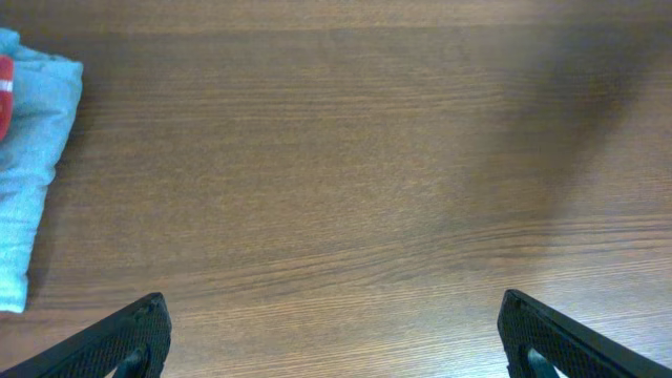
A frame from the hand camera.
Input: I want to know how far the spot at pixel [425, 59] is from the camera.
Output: 14.9 inches
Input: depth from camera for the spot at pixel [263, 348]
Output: 11.9 inches
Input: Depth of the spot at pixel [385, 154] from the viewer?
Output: 13.9 inches
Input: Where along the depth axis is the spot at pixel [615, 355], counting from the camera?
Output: 2.4 inches
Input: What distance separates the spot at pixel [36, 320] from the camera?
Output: 11.2 inches
